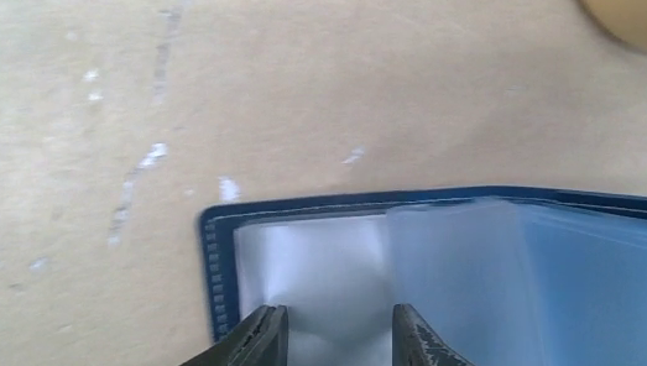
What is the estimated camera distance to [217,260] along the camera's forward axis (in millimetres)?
150

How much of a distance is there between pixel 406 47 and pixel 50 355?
5.18 inches

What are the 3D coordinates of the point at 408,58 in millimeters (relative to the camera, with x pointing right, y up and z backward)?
(25, 36, -158)

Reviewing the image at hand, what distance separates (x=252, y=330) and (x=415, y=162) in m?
0.073

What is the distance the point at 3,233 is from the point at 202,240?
0.163 ft

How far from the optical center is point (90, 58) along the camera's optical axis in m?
0.144

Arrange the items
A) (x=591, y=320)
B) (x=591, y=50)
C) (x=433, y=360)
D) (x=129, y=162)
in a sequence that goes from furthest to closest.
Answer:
(x=591, y=50) > (x=129, y=162) > (x=591, y=320) > (x=433, y=360)

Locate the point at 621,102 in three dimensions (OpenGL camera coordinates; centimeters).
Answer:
(9.9, 2.7, -17.2)

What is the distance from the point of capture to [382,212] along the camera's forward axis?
0.509 feet

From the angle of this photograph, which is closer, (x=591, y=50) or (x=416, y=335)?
(x=416, y=335)

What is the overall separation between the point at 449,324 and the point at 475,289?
0.51 inches

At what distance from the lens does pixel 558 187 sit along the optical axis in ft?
0.556

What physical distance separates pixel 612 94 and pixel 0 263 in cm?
18.8

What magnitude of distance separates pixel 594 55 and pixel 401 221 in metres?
0.085

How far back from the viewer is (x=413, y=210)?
0.155 meters

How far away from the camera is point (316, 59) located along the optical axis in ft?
0.504

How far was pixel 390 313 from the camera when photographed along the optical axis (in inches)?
6.11

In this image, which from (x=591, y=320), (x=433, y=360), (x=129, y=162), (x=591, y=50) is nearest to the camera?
(x=433, y=360)

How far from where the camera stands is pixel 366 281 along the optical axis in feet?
0.506

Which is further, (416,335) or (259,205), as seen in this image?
(259,205)

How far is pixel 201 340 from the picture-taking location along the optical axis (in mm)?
153

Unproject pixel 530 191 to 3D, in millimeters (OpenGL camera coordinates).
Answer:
(67, -3, -168)

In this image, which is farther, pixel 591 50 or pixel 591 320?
pixel 591 50
